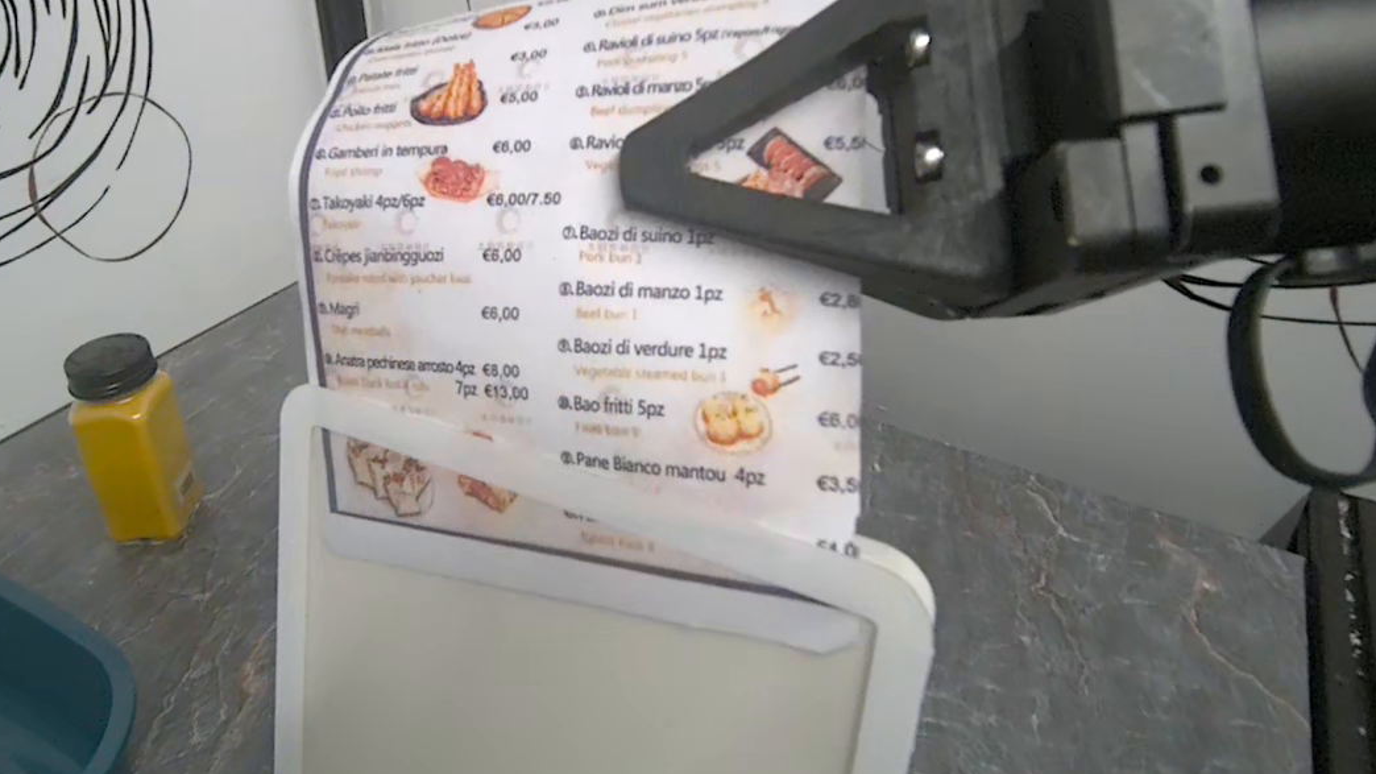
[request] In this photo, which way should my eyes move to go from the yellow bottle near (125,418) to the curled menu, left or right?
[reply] Right.
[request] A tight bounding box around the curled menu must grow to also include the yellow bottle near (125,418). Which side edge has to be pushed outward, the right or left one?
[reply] Left.
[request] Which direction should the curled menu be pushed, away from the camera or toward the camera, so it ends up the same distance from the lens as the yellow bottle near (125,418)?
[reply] Away from the camera.
